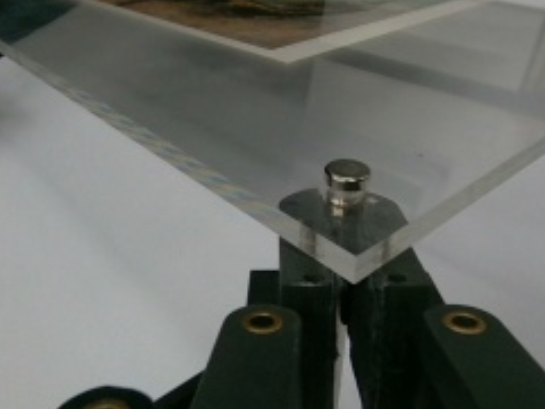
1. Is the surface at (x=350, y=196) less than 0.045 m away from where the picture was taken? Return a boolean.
false
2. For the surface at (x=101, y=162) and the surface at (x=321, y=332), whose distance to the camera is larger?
the surface at (x=101, y=162)
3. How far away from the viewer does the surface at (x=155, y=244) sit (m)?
roughly 0.208 m
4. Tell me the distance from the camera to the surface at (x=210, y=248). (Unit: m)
roughly 0.198 m
